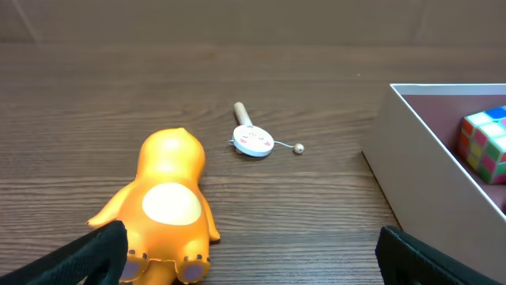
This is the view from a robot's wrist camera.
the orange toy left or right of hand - left
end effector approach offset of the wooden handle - 244mm
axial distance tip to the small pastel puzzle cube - 168mm
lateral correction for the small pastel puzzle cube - right
